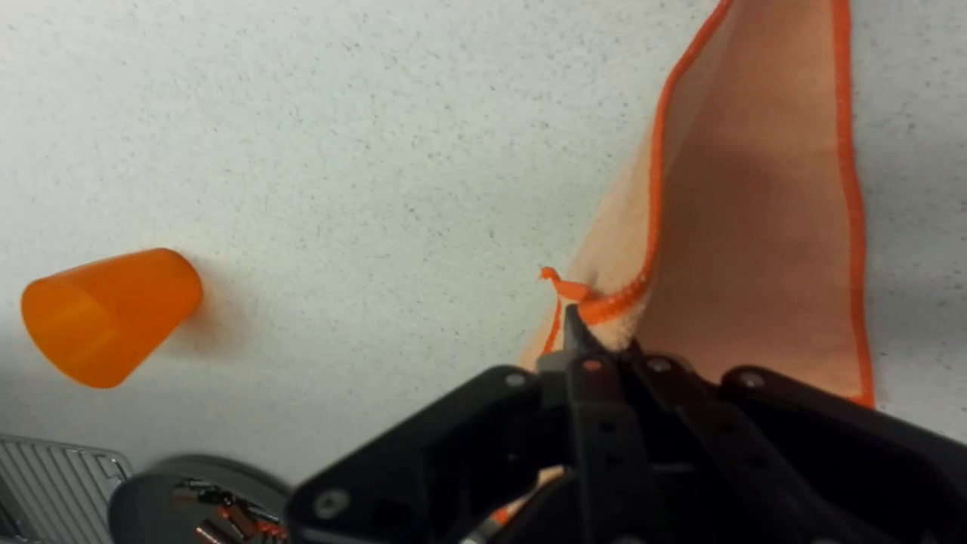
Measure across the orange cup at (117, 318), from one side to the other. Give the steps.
Real size ≈ 7.2 cm
Opposite edges: (100, 260), (133, 371)
Size in pixels = √((133 − 100)² + (371 − 260)²) = 116 px
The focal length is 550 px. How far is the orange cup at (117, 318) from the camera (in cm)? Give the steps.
Distance = focal length × real size ÷ size in pixels = 550 × 7.2 ÷ 116 = 34.1 cm
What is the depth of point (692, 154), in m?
0.268
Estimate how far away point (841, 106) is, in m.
0.245
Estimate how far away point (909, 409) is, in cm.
30.3
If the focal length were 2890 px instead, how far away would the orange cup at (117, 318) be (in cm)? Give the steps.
Distance = focal length × real size ÷ size in pixels = 2890 × 7.2 ÷ 116 = 179.4 cm
